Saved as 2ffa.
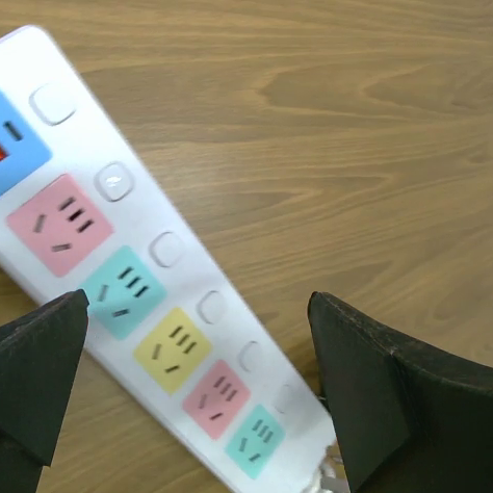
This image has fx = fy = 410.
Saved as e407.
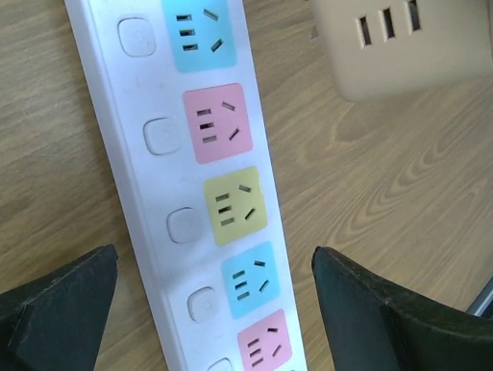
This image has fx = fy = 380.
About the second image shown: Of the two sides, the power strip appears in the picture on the left.
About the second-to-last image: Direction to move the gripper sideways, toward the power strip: left.
